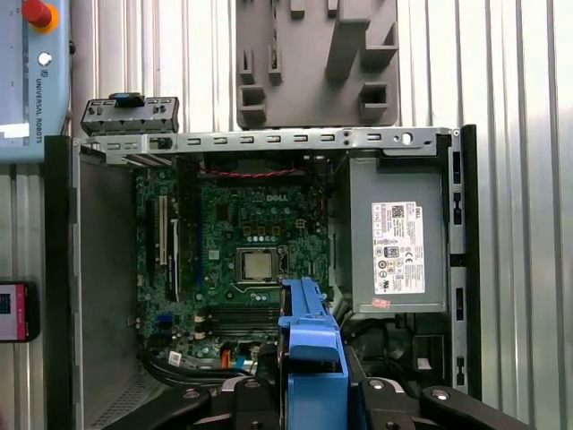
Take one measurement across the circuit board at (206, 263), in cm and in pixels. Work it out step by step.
Physical span ≈ 24.1 cm
Edges: (138, 264), (329, 262)
Span in pixels = √((329 − 138)² + (264 − 262)²) = 191 px
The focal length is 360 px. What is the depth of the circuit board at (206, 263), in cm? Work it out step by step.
Depth = focal length × physical span ÷ span in pixels = 360 × 24.1 ÷ 191 = 45.4 cm
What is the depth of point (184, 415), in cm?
9.5
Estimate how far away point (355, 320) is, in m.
0.44
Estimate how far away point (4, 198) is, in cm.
47.3
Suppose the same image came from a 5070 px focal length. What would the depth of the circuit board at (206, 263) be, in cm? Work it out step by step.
Depth = focal length × physical span ÷ span in pixels = 5070 × 24.1 ÷ 191 = 639.7 cm
